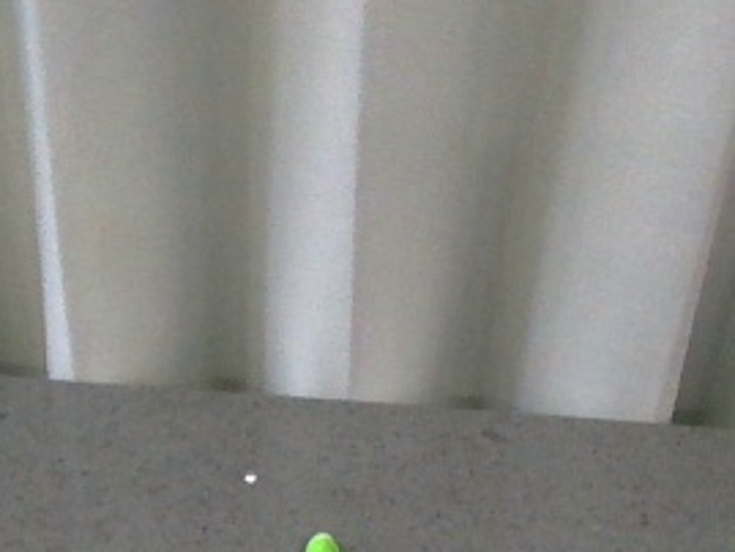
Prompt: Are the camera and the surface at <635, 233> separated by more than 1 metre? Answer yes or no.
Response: no

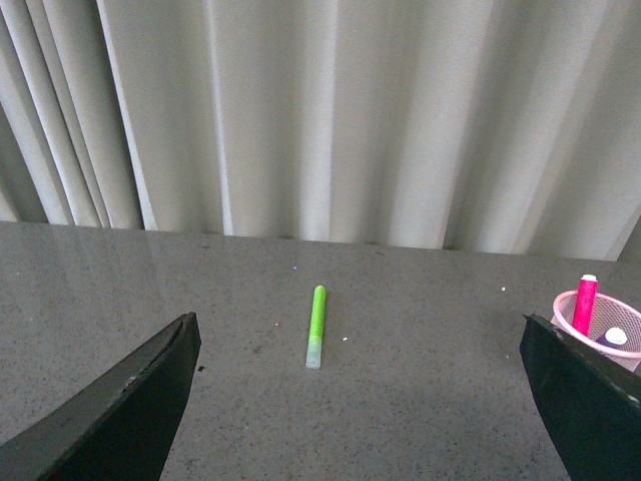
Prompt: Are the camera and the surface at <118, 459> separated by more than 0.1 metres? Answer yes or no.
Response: no

